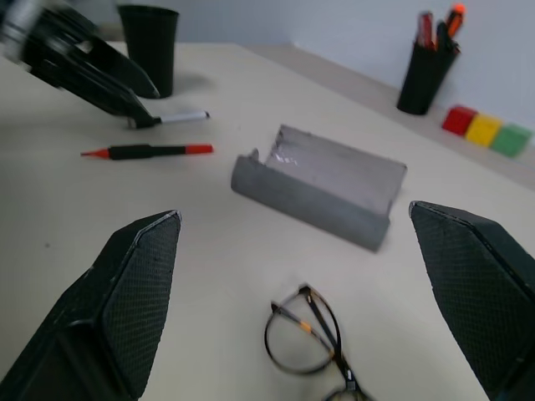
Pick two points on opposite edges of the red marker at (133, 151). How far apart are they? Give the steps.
True span ≈ 13.8 cm
Opposite edges: (81, 155), (212, 147)
Apparent span = √((212 - 81)² + (155 - 147)²) = 131 px
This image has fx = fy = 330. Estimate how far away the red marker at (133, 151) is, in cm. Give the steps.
Depth = focal length · true span / apparent span = 330 · 13.8 / 131 = 34.8 cm
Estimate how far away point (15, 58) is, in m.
0.260
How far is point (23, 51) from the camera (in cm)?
25.6
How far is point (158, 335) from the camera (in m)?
0.080
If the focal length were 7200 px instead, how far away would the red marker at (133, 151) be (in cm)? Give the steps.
Depth = focal length · true span / apparent span = 7200 · 13.8 / 131 = 758.5 cm
